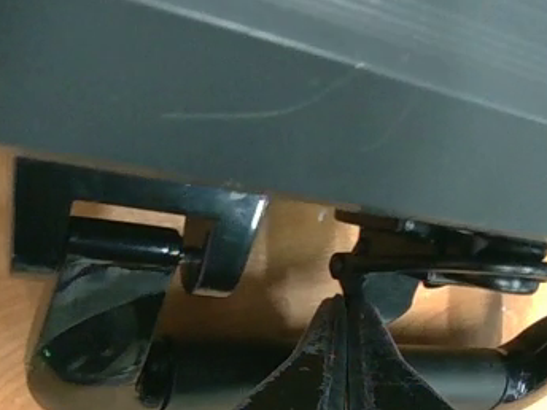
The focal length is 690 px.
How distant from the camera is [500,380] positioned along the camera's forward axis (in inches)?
6.51

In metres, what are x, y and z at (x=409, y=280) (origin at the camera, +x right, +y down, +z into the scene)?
(0.030, 0.017, 0.150)

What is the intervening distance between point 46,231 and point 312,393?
0.050 metres

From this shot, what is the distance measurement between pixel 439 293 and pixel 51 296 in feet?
0.346

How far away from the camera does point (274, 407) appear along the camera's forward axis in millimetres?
87

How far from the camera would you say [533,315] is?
20.1 centimetres

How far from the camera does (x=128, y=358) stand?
0.423 feet

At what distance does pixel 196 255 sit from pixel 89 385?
0.034 metres

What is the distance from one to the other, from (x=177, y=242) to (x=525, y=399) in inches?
4.12

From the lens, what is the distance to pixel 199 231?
11.9cm

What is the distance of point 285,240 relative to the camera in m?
0.166

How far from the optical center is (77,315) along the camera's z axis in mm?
123

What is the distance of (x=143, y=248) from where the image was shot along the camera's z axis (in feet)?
0.390

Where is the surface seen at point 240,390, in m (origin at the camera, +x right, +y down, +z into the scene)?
(-0.007, 0.039, 0.146)

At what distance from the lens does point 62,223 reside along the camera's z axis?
0.113m

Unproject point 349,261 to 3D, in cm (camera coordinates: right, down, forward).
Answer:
(1.7, 1.3, 15.1)

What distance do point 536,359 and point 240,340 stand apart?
0.075 meters
